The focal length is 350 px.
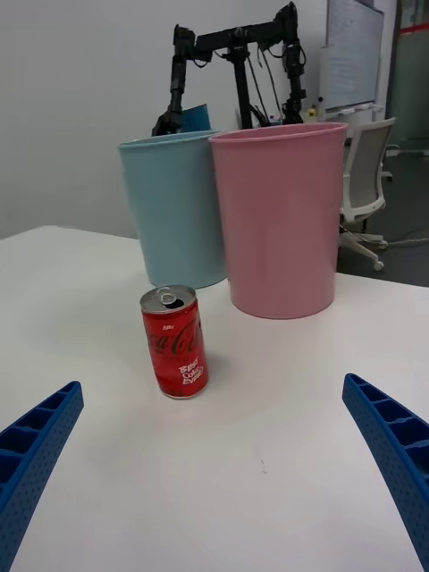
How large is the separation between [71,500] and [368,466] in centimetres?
22.9

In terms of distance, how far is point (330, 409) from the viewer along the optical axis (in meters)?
0.317

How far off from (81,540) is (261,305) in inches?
12.05

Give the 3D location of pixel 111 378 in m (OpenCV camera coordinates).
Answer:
(-0.110, 0.099, 0.388)

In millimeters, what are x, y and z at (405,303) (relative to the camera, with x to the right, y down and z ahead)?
(254, 19, 456)

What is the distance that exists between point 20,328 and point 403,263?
2519 mm

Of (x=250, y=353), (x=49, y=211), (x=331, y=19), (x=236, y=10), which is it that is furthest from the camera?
(x=331, y=19)

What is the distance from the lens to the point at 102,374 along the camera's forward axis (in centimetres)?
39.8

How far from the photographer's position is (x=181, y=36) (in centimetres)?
92.3

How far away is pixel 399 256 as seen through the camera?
251.8 centimetres

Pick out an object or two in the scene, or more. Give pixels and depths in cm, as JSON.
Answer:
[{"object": "can", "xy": [174, 354], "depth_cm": 32.2}, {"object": "light blue bin", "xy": [174, 208], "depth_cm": 49.8}]

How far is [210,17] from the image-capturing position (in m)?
2.146

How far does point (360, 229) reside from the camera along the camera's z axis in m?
3.001

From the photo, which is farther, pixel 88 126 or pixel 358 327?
pixel 88 126

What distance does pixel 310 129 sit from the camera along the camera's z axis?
463 millimetres

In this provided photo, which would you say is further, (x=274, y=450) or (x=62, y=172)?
(x=62, y=172)

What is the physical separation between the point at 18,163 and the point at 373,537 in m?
1.617

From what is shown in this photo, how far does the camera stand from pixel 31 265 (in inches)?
29.13
